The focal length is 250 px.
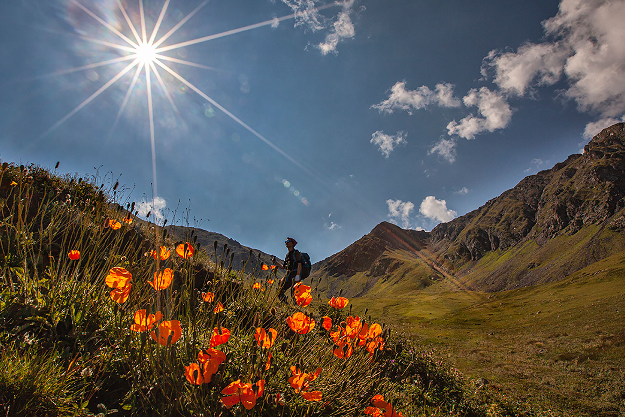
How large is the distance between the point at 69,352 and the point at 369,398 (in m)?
2.61

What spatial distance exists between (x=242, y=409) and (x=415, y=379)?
7.61 meters

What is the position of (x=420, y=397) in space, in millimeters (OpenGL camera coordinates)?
(2672, -4665, -6238)

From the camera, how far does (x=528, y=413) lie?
7.29m

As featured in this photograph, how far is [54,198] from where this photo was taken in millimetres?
5418

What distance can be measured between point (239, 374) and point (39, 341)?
1623mm

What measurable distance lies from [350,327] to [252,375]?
3.38ft

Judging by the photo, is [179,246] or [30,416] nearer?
[30,416]

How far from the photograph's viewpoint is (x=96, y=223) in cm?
420

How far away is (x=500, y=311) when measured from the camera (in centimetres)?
6262

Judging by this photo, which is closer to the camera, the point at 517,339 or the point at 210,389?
the point at 210,389

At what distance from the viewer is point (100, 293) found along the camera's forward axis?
256 cm

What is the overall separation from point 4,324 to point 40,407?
3.12 feet

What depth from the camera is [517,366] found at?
834 inches

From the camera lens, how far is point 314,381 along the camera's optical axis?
2.41 metres

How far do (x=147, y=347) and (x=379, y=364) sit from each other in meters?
4.57

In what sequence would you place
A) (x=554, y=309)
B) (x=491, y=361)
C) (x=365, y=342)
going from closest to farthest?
(x=365, y=342) → (x=491, y=361) → (x=554, y=309)

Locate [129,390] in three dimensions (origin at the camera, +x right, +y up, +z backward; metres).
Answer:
(-1.40, -1.39, -1.93)

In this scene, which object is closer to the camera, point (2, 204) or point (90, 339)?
point (90, 339)

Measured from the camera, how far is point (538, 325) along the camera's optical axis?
147 feet

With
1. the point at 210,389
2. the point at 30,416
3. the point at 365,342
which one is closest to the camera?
the point at 30,416

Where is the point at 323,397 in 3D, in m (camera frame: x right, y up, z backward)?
(0.10, -1.74, -2.33)

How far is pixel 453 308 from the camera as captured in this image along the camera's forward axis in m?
70.1
